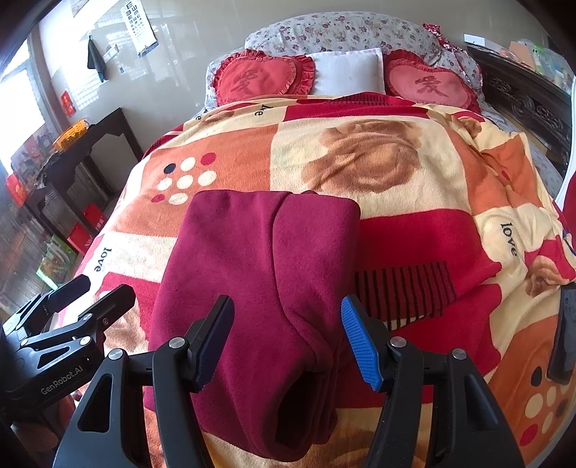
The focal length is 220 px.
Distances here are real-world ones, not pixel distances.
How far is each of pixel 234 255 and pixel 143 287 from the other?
177mm

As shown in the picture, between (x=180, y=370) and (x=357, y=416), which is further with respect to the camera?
(x=357, y=416)

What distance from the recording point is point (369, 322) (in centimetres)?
8.8

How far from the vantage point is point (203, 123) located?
1.434ft

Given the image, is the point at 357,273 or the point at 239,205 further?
the point at 239,205

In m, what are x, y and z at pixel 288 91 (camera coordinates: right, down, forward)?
(0.000, -0.519, 0.637)

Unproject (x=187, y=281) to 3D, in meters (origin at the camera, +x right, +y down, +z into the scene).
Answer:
(-0.096, 0.037, 0.192)

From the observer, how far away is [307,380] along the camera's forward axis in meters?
0.119

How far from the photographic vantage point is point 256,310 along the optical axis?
0.154 meters

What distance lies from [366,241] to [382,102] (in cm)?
39.5

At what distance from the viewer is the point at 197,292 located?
18.2 cm

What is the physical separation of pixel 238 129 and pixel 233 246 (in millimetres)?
304

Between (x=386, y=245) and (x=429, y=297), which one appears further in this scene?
(x=386, y=245)

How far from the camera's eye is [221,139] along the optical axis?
1.287 ft

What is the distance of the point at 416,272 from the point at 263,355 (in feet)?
0.555

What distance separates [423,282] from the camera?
0.191 metres

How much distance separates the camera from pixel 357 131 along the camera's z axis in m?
0.303
